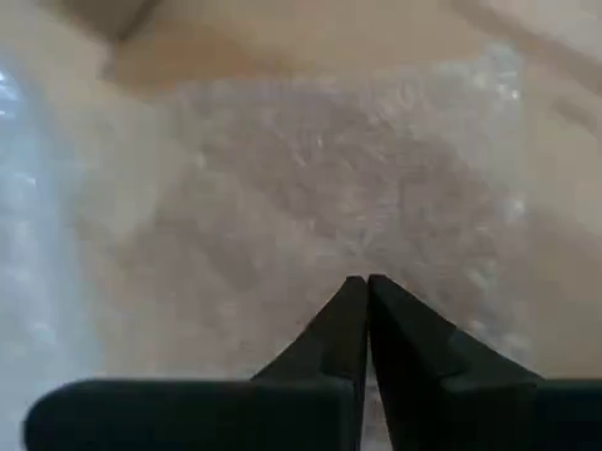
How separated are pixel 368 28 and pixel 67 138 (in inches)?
4.11

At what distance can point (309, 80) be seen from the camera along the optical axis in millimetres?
123

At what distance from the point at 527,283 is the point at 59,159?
0.15 meters

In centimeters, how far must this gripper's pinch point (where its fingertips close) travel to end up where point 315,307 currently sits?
1.6

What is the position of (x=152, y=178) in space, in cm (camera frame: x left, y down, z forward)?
(4.6, -1.5, 13.0)

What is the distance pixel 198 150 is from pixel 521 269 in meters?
0.10

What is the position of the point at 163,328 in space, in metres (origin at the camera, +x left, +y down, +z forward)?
(0.039, 0.030, 0.119)

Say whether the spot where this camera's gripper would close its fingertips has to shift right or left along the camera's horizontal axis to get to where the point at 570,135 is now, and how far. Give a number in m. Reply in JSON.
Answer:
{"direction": "right", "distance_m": 0.051}

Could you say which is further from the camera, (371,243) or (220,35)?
(220,35)

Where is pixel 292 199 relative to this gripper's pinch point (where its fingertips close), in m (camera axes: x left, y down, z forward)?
(0.022, -0.026, 0.009)

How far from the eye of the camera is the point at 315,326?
7.4 centimetres

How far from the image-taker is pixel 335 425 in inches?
1.34

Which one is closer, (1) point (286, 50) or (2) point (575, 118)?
(2) point (575, 118)

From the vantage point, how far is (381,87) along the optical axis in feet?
0.38

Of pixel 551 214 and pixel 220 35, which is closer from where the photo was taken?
pixel 551 214

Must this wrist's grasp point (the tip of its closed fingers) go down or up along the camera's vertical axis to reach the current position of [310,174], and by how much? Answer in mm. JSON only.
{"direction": "up", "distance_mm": 33}

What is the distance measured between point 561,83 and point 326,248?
0.08 m

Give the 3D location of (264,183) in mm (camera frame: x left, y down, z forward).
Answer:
(10, -12, 120)

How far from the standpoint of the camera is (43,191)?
0.458 ft

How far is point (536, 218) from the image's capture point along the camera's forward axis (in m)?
0.10

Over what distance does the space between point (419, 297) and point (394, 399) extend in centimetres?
3.1

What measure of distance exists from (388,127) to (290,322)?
61mm

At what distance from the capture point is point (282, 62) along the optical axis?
0.416 ft

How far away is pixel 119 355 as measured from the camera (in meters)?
0.12

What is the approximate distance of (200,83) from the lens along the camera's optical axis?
13.3 centimetres
